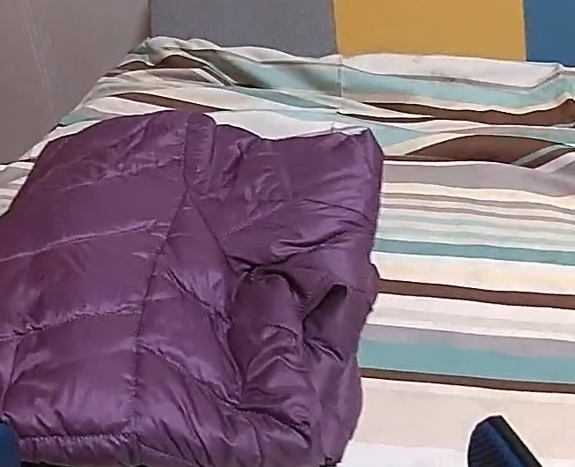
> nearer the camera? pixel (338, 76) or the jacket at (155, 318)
the jacket at (155, 318)
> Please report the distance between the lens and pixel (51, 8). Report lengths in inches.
approx. 54.8 in
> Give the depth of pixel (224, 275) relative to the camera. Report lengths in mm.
approx. 287 mm
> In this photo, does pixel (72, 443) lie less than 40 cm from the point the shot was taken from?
yes
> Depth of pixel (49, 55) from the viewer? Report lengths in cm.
approx. 147.3 cm
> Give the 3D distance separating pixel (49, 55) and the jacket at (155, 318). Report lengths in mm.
approx. 1501 mm
